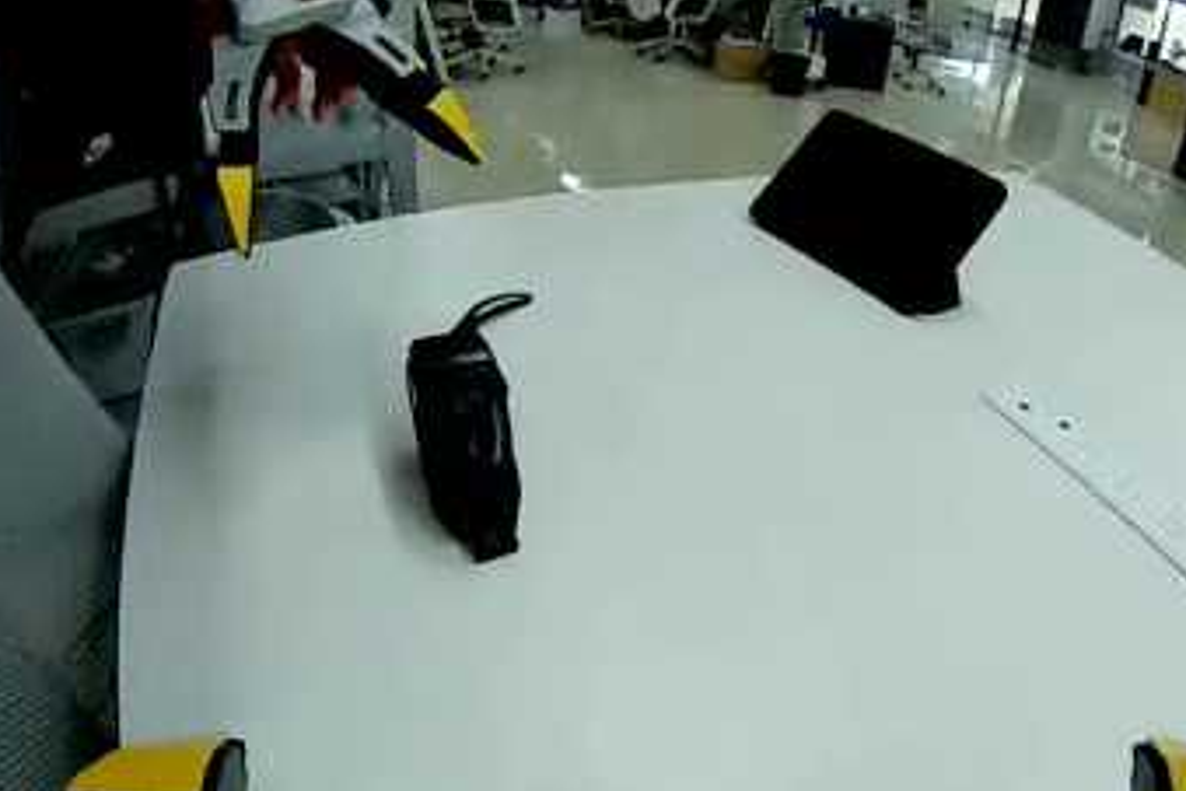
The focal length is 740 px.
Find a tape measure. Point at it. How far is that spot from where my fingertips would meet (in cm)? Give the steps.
Where the fingertips would meet: at (686, 744), depth ≈ 12.5 cm
Tape measure: at (467, 439), depth ≈ 34.3 cm
Forward = object depth − fingertip depth = 34.3 − 12.5 = 21.8 cm
Right of the fingertips ≈ -9.7 cm
Down from the fingertips ≈ -4.6 cm
Straight-line distance = √(forward² + right² + down²) = √(21.8² + (-9.7)² + (-4.6)²) = 24.3 cm
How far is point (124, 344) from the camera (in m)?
1.273
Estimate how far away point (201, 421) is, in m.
0.422
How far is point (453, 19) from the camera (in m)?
4.140
